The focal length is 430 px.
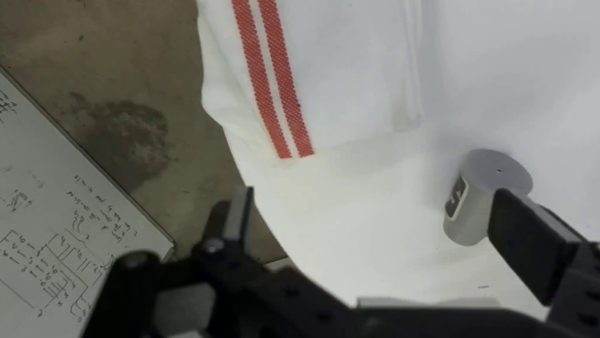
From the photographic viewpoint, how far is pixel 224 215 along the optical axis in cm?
14.2

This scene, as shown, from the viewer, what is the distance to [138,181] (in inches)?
58.82

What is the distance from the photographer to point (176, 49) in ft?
3.74

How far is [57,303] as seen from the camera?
1.30 m

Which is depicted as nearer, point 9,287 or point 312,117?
point 312,117

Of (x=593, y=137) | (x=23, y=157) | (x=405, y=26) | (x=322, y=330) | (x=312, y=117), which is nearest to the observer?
(x=322, y=330)

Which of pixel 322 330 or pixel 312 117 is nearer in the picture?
pixel 322 330

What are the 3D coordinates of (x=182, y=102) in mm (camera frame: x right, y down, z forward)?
(-341, -194, 1240)

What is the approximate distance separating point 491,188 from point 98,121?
4.359ft

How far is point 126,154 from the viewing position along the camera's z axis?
1.43 m

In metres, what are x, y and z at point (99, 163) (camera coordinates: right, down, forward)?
(-0.692, -0.021, 1.476)

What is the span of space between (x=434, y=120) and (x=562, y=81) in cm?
8.2

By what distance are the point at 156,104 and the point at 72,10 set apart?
0.33 meters

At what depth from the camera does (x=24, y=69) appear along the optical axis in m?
1.29

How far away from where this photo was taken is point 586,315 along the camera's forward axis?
8.9 centimetres

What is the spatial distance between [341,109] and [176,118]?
1.10 metres

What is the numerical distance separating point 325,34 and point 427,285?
28.6cm

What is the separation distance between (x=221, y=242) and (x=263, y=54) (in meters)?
0.15

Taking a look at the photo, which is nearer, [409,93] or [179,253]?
[409,93]

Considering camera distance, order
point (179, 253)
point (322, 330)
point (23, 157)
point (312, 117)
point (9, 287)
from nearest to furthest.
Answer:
point (322, 330)
point (312, 117)
point (9, 287)
point (23, 157)
point (179, 253)

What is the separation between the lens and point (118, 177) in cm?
150.3

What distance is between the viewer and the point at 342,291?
456 millimetres

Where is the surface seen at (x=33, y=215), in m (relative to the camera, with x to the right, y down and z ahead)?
(-0.810, 0.141, 1.300)
